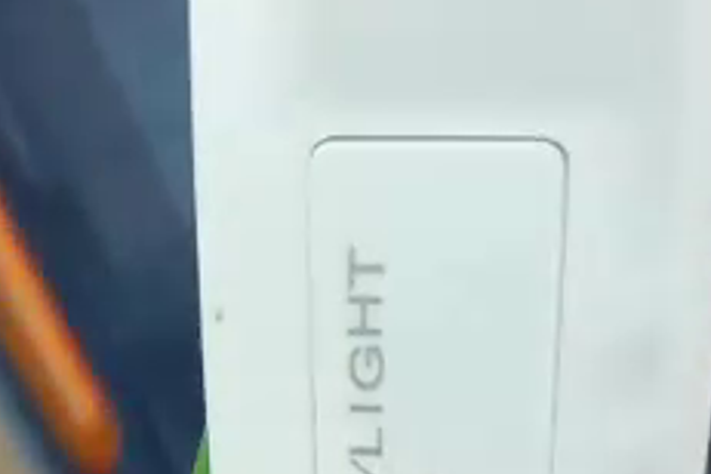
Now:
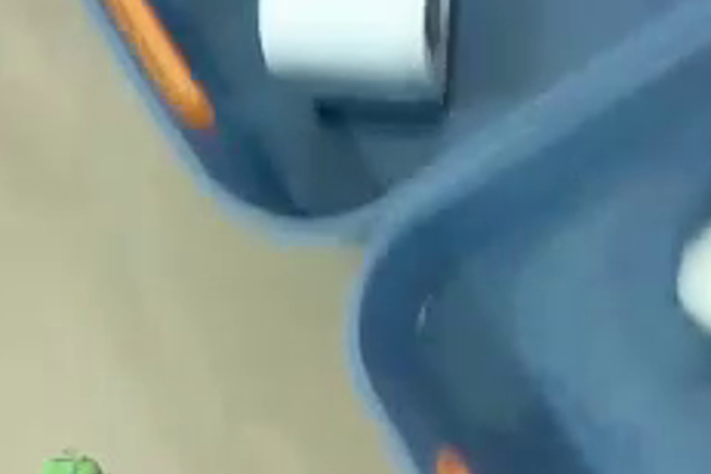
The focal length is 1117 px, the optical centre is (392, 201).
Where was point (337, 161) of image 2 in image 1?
hidden
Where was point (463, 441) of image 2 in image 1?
out of view
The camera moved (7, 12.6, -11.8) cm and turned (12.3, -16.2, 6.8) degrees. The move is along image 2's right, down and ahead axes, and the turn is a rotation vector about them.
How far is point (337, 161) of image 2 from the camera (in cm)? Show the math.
In image 1: hidden, so can't triangulate
Depth ≈ 38.0 cm
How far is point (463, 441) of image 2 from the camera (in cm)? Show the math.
In image 1: out of view, so can't triangulate
Depth ≈ 35.7 cm
